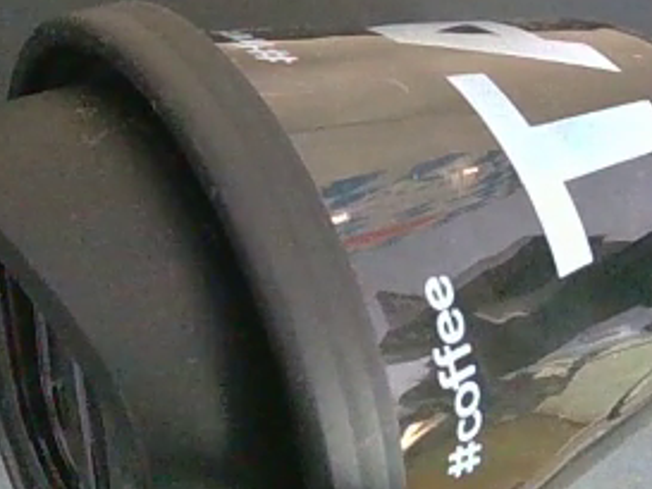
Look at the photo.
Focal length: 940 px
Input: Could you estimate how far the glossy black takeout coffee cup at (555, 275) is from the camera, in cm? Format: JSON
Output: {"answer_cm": 10.3}
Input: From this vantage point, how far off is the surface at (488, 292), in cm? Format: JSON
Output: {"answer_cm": 9.7}
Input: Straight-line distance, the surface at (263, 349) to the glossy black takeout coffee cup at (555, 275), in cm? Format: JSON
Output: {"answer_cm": 3.7}
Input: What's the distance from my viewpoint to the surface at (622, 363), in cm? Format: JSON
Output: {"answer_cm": 11.3}
